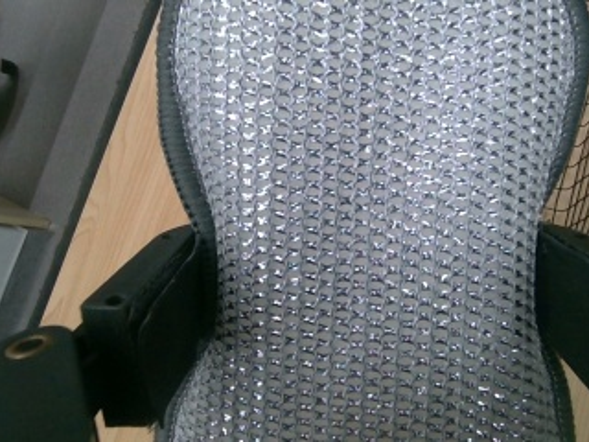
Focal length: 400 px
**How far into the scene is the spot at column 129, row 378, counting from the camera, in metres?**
0.063 m

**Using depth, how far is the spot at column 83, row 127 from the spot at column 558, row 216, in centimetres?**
140.7 cm

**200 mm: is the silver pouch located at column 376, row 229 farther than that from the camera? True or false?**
False

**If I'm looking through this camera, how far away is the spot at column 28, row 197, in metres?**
1.394 m

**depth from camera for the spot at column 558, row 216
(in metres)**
0.223 m

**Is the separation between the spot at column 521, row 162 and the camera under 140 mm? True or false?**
True

